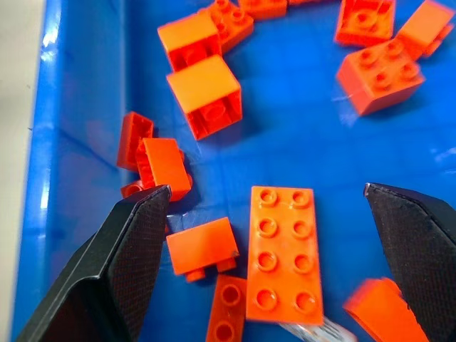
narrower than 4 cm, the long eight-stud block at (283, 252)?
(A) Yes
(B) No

A

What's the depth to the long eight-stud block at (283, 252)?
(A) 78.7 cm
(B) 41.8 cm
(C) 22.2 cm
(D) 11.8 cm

D

